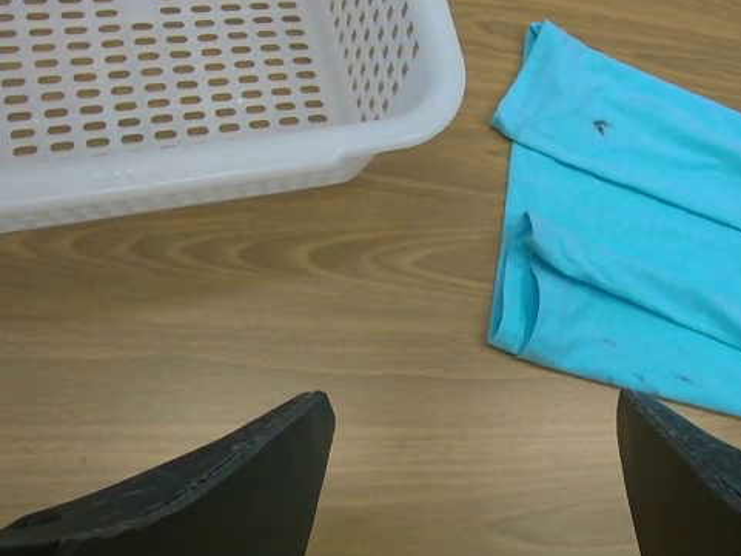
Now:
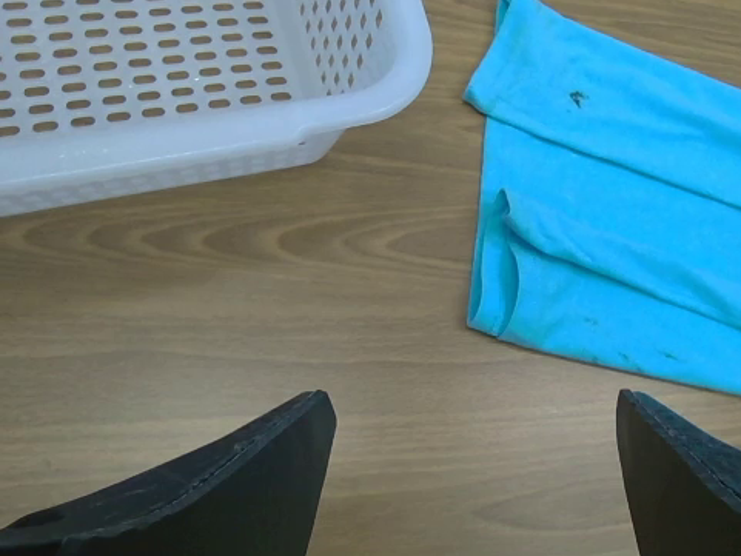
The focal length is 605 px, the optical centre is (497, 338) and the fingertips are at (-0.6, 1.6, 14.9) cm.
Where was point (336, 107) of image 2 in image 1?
[370, 132]
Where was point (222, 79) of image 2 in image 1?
[263, 101]
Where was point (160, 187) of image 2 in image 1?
[202, 201]
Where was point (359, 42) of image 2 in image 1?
[395, 70]
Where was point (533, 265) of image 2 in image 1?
[554, 286]
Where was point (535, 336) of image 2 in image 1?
[554, 355]
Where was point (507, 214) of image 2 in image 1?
[530, 236]
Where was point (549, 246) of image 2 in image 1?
[569, 269]
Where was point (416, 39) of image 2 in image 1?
[450, 68]
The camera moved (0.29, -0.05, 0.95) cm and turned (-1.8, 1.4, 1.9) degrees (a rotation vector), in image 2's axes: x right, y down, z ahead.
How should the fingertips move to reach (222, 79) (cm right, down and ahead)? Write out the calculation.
In image 1: (263, 101)
Lens distortion: small, but the shift is too small to rely on once the turn is undone
Depth ≈ 31.8 cm
Right of the camera ≈ -14.6 cm
Down from the camera ≈ -13.8 cm
From the fingertips = (right, down, depth) − fingertips = (-14.6, -13.8, 31.8) − (-0.6, 1.6, 14.9) = (-14.0, -15.4, 16.9) cm
Between the fingers? no
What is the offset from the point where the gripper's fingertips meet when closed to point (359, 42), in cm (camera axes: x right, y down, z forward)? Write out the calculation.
In image 1: (395, 70)
Lens distortion: small, but the shift is too small to rely on once the turn is undone
Depth ≈ 27.4 cm
Right of the camera = (x − centre x) × depth / focal length = (359 − 497) × 27.4 / 605 = -6.2 cm
Down from the camera = (y − centre y) × depth / focal length = (42 − 338) × 27.4 / 605 = -13.4 cm
From the fingertips = (right, down, depth) − fingertips = (-6.2, -13.4, 27.4) − (-0.6, 1.6, 14.9) = (-5.6, -15.0, 12.5) cm
Between the fingers? no
